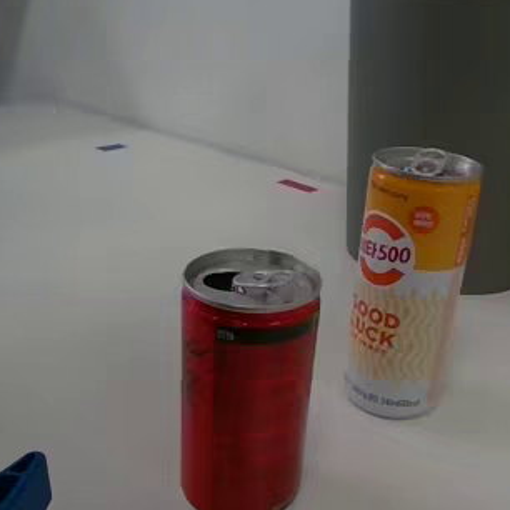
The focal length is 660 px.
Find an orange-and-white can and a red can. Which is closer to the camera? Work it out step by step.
Orange-and-white can: at (412, 280), depth ≈ 30.8 cm
Red can: at (247, 385), depth ≈ 23.6 cm
Depths: 23.6 < 30.8
Closer to the camera: red can
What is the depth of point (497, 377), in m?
0.392
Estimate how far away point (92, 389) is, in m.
0.352
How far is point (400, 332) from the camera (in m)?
0.319
